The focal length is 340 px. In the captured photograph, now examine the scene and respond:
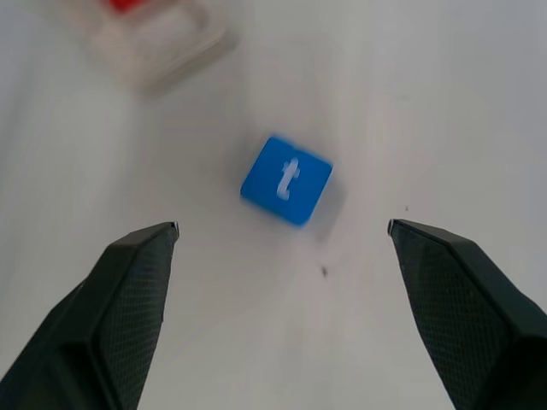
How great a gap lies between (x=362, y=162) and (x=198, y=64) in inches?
4.38

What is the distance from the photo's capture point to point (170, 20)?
0.199 meters

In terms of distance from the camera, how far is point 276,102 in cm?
19.4

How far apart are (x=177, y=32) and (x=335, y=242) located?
15.3cm

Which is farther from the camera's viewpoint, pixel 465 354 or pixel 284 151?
pixel 284 151

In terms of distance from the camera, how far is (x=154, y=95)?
0.196 metres

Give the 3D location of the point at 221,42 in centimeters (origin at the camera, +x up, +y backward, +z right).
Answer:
(9.6, -19.9, -2.8)

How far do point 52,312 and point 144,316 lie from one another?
0.064 feet

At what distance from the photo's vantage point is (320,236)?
0.575ft

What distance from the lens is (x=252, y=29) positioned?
0.198 m

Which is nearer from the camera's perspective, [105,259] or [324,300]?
[105,259]

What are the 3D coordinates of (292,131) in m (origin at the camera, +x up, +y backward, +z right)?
(0.041, -0.190, 0.014)

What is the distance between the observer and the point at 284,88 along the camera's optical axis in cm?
19.5

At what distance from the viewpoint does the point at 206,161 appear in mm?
187

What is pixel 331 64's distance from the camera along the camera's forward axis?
0.197m

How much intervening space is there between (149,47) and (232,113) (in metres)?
0.065

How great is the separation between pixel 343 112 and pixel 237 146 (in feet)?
0.208

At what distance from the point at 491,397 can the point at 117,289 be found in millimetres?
73

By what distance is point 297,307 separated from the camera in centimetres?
16.6

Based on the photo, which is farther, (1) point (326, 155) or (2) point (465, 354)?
(1) point (326, 155)

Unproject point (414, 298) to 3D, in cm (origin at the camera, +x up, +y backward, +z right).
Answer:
(-2.5, -8.9, 3.9)
